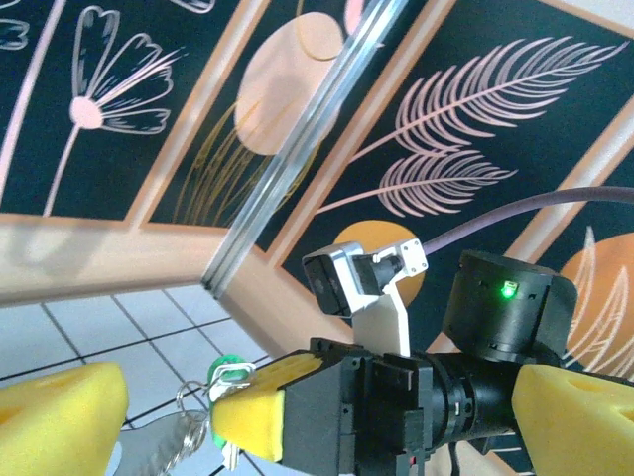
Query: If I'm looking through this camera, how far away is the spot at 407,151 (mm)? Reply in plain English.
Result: It's 687 mm away.
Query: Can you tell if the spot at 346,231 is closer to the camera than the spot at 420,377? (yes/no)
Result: no
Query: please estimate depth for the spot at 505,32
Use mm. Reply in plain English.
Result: The spot at 505,32 sits about 624 mm away.
